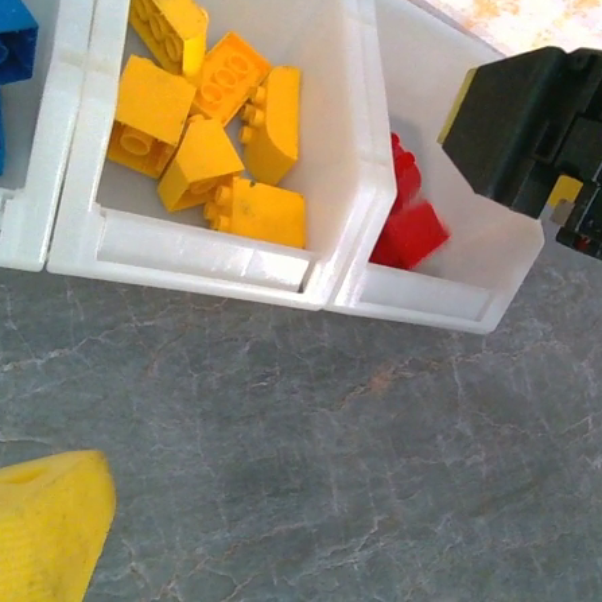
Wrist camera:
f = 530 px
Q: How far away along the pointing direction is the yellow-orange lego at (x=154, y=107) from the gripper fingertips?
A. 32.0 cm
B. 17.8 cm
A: B
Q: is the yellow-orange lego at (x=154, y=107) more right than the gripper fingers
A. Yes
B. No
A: B
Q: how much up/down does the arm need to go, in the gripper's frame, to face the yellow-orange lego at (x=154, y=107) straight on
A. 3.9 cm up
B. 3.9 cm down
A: A
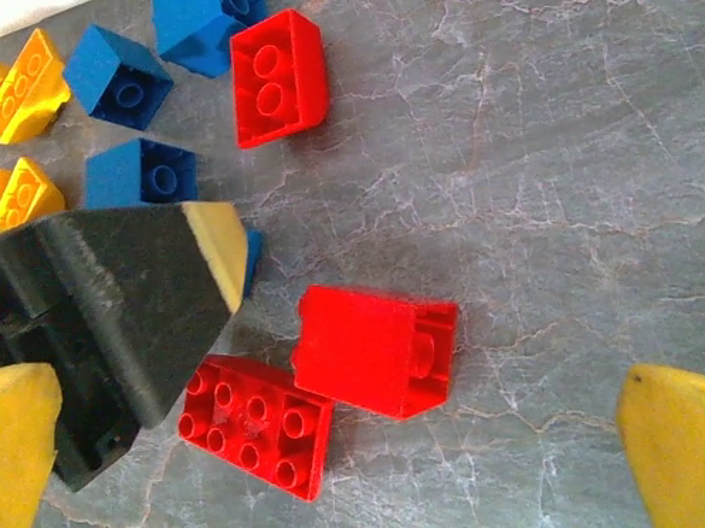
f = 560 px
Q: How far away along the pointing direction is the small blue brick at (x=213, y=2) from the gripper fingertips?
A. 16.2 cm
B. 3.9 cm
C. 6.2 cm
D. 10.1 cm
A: A
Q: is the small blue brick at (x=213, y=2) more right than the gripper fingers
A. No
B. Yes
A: A
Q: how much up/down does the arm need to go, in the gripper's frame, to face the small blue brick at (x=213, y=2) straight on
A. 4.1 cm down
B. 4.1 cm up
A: B
